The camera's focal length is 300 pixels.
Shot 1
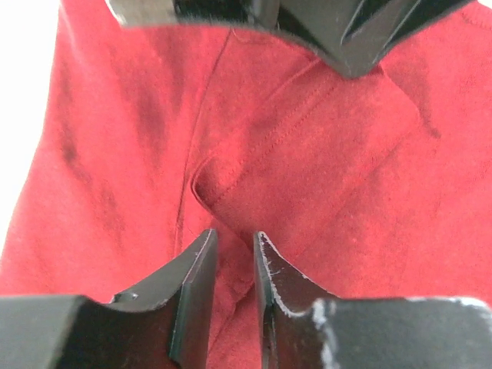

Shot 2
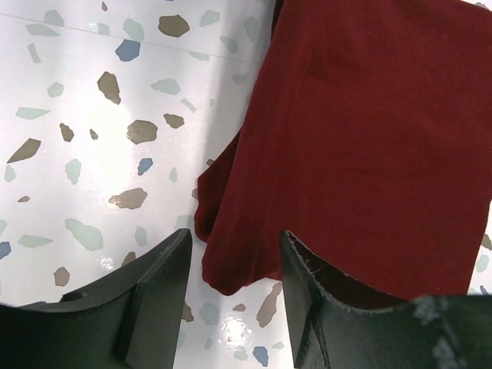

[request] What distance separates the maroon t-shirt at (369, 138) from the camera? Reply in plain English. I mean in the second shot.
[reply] Maybe 200 millimeters.
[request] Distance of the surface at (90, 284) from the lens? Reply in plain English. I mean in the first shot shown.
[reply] The camera is 173 millimeters from the surface at (90, 284).
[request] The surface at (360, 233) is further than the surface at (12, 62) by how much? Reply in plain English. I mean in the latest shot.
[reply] 41 millimeters behind.
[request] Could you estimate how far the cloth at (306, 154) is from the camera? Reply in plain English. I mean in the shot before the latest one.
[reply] It's roughly 162 millimeters from the lens.
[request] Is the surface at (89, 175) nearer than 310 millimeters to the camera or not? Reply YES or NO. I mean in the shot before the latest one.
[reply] YES
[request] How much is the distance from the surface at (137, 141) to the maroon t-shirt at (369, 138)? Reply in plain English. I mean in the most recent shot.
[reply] I get 149 millimeters.
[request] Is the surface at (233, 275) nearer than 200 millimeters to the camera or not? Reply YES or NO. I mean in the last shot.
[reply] YES
